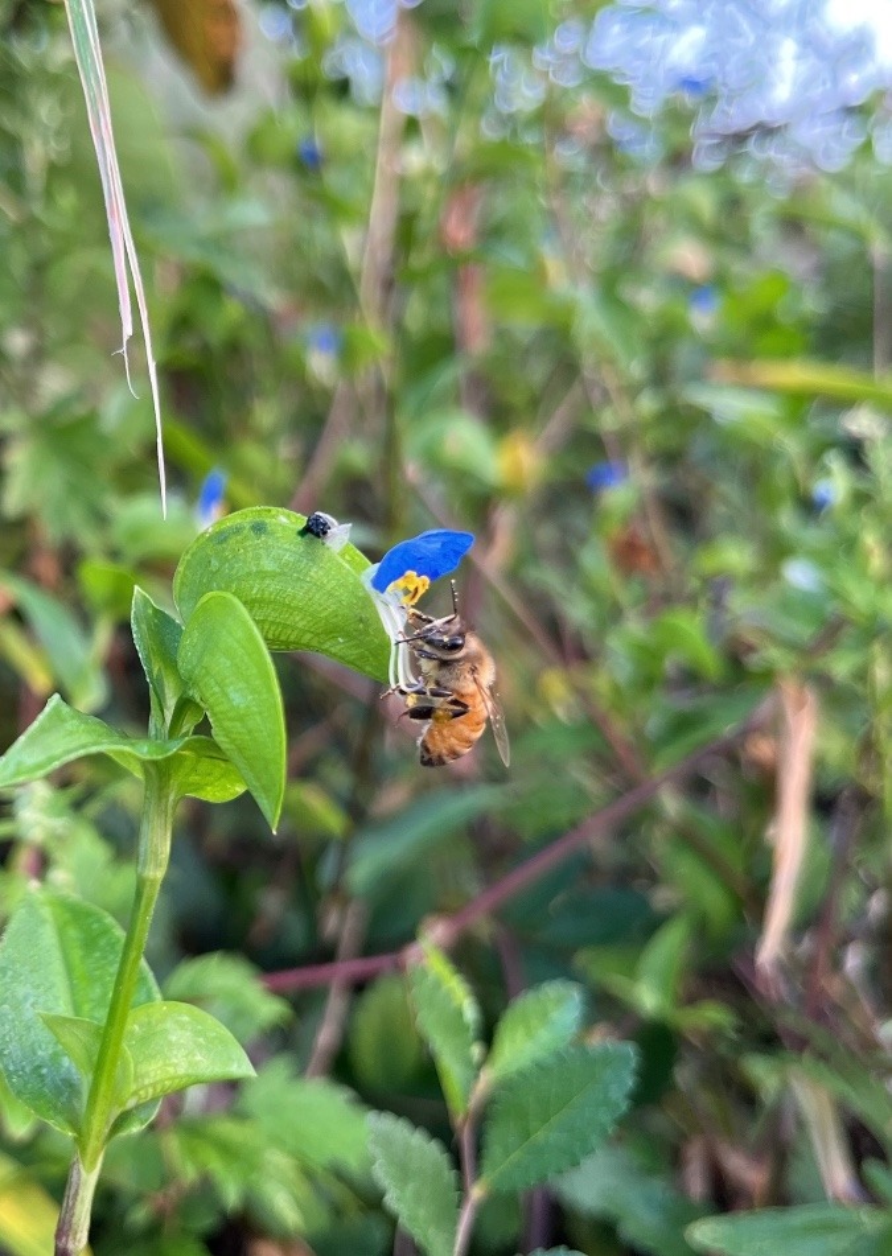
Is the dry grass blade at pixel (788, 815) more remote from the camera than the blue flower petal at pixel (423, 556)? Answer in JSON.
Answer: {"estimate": true}
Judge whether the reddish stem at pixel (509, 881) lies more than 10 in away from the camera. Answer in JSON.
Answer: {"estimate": false}
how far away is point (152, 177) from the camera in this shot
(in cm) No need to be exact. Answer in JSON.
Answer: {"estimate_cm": 25}
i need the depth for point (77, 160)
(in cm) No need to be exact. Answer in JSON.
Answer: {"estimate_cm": 23}
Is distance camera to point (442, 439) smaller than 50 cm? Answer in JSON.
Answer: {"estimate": true}
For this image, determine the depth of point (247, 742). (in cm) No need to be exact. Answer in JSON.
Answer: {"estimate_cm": 9}
